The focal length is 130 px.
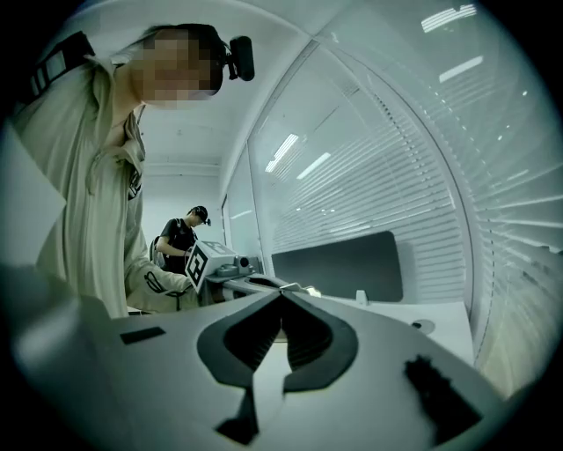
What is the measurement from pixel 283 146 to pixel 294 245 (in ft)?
2.251

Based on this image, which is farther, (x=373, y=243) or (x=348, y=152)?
(x=348, y=152)

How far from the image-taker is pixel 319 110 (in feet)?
1.908

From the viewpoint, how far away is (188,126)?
2.045m

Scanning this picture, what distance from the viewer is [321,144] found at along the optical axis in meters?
0.602

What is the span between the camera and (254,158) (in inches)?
50.84

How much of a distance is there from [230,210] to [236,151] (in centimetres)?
101.2

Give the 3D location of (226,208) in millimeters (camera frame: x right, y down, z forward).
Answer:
(-1263, -347, 2858)

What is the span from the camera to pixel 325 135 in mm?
579

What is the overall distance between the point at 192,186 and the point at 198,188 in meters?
0.197

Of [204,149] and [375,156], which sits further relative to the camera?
[204,149]

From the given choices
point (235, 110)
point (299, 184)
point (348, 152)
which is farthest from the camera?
point (235, 110)

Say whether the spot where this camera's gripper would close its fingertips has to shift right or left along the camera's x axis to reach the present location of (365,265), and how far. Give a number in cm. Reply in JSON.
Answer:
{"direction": "right", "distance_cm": 30.2}

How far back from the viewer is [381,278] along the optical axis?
14.45 inches

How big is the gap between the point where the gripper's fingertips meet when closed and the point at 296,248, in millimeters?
705

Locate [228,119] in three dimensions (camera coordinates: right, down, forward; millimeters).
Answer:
(-1100, -2119, 2181)

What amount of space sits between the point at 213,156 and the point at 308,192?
345.9 centimetres

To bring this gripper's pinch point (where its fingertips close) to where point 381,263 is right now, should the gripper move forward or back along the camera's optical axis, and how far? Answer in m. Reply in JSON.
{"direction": "forward", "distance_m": 0.264}

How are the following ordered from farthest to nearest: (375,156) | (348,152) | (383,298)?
(348,152)
(375,156)
(383,298)

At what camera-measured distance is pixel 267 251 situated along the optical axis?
111.4 centimetres

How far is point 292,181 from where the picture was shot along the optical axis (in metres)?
0.804

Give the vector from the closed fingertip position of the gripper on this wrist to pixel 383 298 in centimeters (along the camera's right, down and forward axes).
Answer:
(35.1, 20.2, 24.9)

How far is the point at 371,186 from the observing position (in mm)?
433

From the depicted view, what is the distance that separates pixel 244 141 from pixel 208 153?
85.10 inches

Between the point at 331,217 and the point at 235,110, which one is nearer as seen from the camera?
the point at 331,217

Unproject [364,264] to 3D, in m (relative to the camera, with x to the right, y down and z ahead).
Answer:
(0.293, 0.146, 0.419)

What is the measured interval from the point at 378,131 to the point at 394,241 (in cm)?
42.0
